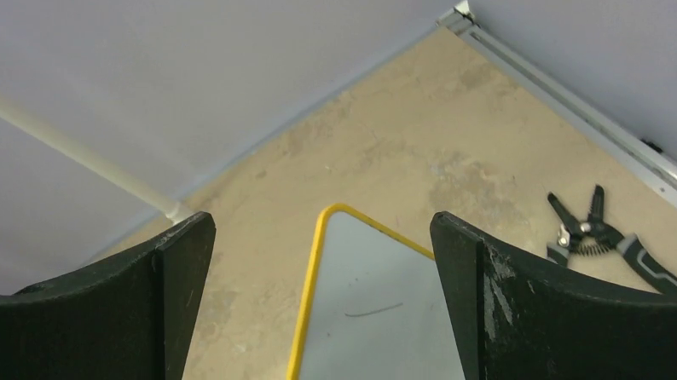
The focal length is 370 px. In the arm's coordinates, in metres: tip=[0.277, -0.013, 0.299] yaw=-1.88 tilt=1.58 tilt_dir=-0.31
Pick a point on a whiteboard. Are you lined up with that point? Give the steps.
Whiteboard: pixel (368, 269)
Where the gripper would land if lowered vertically: below the image
Gap right in the image ≈ -0.023 m
Gap up in the image ≈ 0.045 m
Image right, in the arm's axes = (cos(yaw), sin(yaw)) = (cos(-1.88), sin(-1.88)) = (-0.304, -0.953)
Image up, in the arm's axes = (-sin(yaw), cos(yaw)) = (0.953, -0.304)
Move = gap right · image right + gap up · image up = -0.023 · (-0.304, -0.953) + 0.045 · (0.953, -0.304) = (0.050, 0.008) m
New position = tip + move = (0.277, -0.013) + (0.050, 0.008) = (0.327, -0.005) m
Distance to move = √(0.050² + 0.008²) = 0.051 m
Lined up (within 0.02 m)? 0.051 ≥ 0.02, so no
